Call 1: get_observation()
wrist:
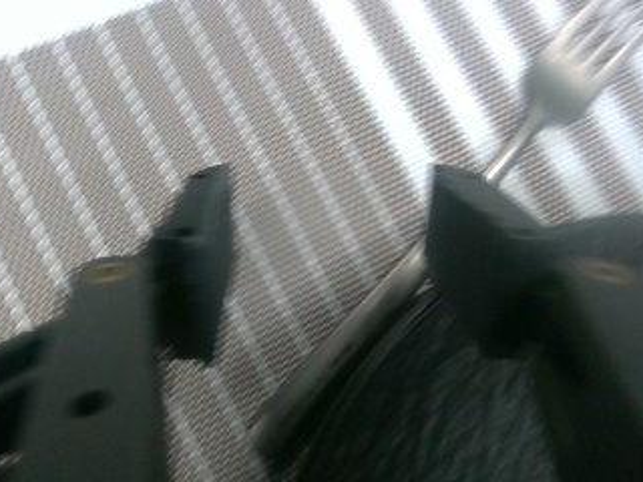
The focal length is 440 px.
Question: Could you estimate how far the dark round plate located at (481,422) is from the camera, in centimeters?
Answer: approx. 10.8cm

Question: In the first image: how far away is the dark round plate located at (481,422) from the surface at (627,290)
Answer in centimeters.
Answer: approx. 5.6cm

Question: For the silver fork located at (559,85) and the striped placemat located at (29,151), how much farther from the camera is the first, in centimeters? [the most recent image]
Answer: approx. 2.8cm

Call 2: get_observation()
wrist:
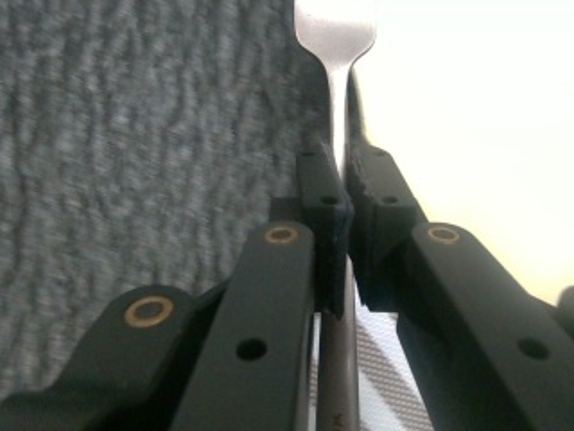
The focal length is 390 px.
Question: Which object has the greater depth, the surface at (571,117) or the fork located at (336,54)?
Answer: the surface at (571,117)

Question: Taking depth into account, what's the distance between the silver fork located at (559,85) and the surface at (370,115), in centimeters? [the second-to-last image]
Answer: approx. 6.2cm

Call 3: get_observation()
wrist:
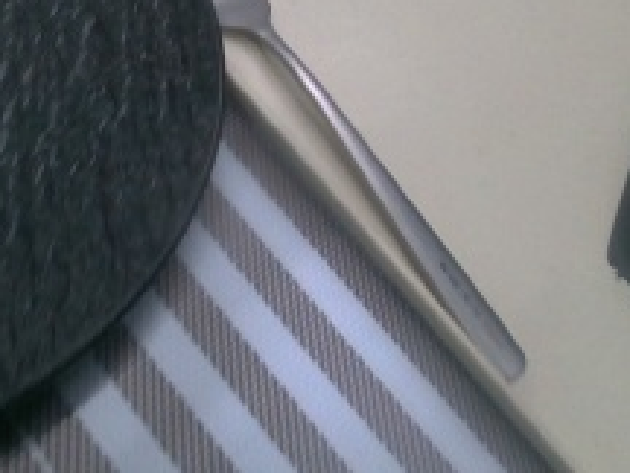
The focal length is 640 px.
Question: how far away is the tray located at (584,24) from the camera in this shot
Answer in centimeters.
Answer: approx. 25.8cm

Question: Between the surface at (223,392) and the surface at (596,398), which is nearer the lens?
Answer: the surface at (223,392)

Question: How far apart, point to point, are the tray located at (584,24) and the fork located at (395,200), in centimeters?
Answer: approx. 12.7cm

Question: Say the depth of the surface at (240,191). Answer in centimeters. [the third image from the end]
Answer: approx. 11.7cm

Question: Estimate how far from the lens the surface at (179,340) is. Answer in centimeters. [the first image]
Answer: approx. 8.0cm

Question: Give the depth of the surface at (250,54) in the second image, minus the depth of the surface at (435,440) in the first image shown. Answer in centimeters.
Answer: 4.0cm

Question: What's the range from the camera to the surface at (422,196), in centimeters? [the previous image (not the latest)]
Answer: approx. 16.0cm

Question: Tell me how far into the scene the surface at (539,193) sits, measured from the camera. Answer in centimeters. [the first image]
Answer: approx. 13.2cm

